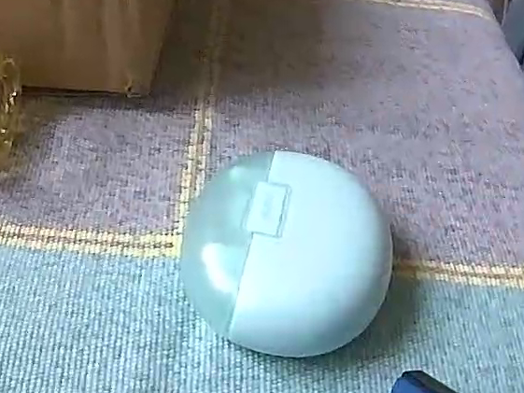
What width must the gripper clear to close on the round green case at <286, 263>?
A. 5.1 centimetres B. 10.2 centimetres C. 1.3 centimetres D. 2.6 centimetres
A.
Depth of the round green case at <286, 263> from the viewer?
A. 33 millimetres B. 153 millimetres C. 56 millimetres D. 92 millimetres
B.
